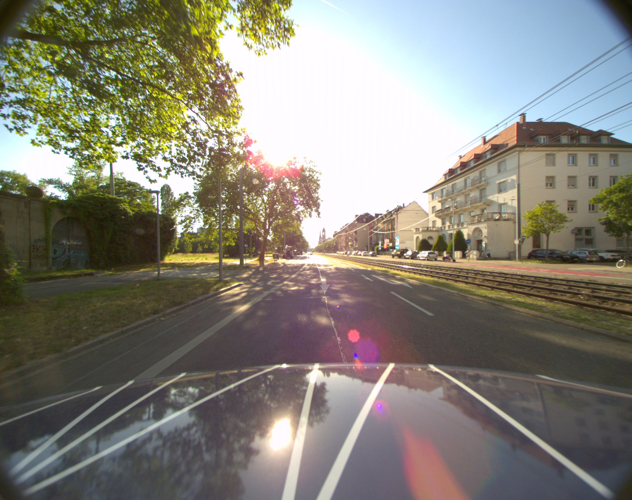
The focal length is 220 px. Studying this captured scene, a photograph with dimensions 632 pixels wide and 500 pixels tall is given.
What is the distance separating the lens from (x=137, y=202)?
4881 cm

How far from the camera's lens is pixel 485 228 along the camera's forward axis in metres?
32.6

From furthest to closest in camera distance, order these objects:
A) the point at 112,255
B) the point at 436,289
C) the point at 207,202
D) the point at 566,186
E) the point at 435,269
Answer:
the point at 566,186 > the point at 207,202 > the point at 112,255 > the point at 435,269 > the point at 436,289

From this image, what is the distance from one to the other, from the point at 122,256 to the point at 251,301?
1833 centimetres

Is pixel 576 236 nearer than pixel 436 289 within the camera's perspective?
No

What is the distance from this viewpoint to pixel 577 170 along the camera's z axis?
32135 mm

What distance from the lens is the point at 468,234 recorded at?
41635 mm

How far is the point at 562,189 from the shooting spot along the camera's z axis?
105 feet

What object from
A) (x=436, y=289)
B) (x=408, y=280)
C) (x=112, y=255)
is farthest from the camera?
(x=112, y=255)

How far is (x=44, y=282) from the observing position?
10878 mm

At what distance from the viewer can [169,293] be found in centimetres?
853

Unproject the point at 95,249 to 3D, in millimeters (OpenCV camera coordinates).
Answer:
(-17281, -267, 17338)

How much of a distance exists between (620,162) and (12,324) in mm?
59845

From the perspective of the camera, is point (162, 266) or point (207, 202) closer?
point (162, 266)

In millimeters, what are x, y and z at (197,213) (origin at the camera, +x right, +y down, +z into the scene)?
(-15435, -5017, 28634)

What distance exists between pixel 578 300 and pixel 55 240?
88.8ft

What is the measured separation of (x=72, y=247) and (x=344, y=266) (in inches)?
839

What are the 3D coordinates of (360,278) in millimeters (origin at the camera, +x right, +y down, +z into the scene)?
(2533, 1519, 13039)

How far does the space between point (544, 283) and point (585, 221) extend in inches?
1429

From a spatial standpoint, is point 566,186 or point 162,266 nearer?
point 162,266

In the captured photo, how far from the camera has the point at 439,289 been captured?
27.9 feet

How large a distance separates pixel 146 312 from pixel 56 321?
5.30ft

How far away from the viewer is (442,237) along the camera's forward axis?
140 feet
